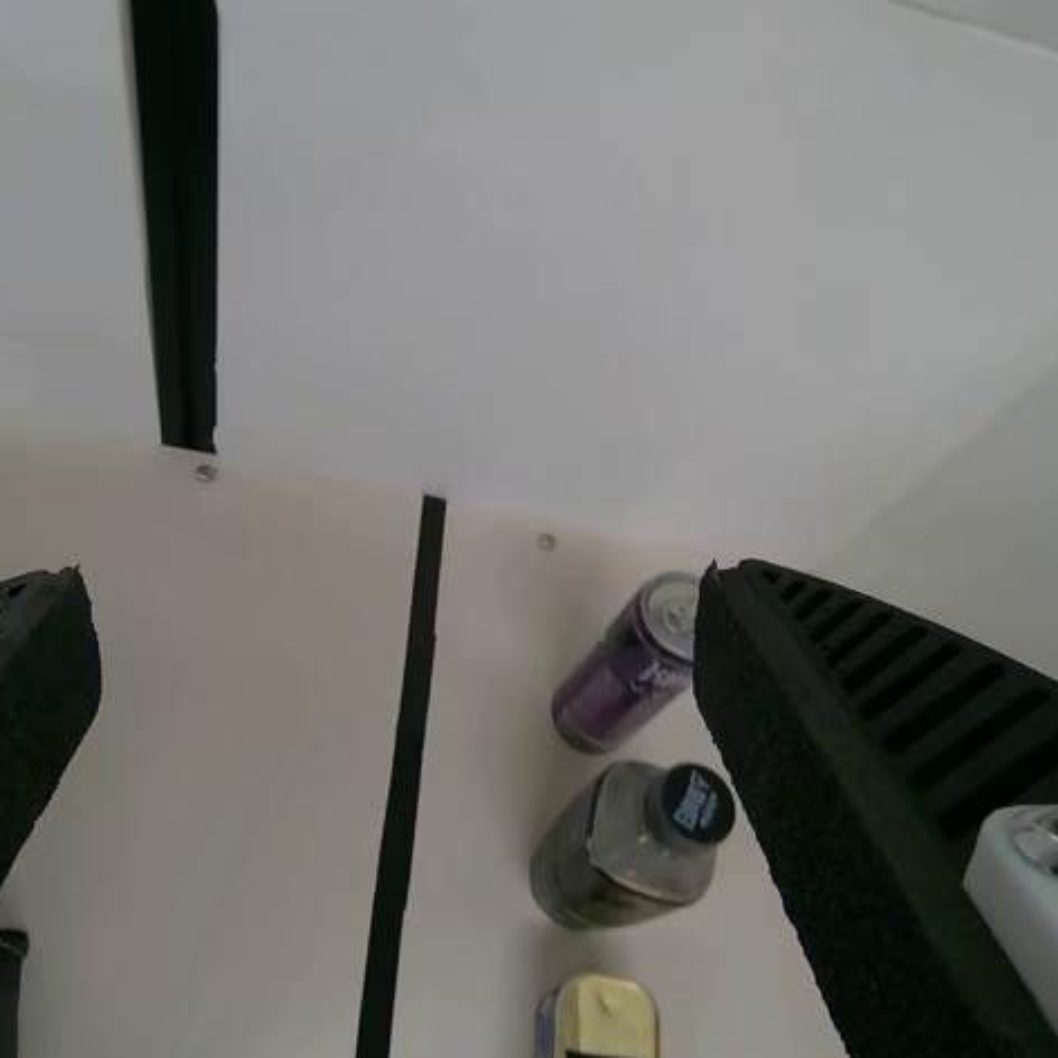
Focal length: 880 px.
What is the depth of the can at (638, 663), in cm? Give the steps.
Actual span ~ 5.4 cm
Opposite edges: (603, 635), (678, 696)
Apparent span = sqrt((678 - 603)**2 + (696 - 635)**2) = 97 px
Distance = focal length * actual span / apparent span = 880 * 5.4 / 97 = 49.0 cm
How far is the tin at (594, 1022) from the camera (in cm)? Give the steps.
Actual span ~ 6.6 cm
Opposite edges: (534, 1022), (657, 1022)
Apparent span = 657 - 534 = 123 px
Distance = focal length * actual span / apparent span = 880 * 6.6 / 123 = 47.2 cm
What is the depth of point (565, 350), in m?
0.537
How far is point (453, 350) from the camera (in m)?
0.544
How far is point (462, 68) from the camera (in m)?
0.394
